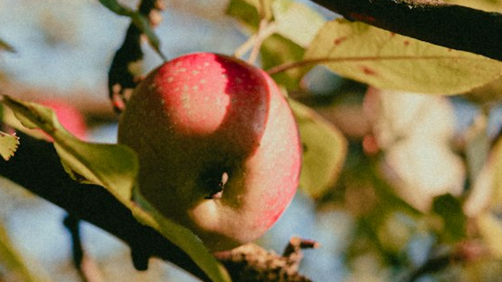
**To grasp the apple at <213, 146>, what opening width is needed? Use inches.**
about 2.5in

**How far is the apple at <213, 146> from where the picture was taken? Use inches.**
about 15.0in

**Along the viewing direction, how far away is the thin twig at <133, 31>? Use inches.**
about 16.9in

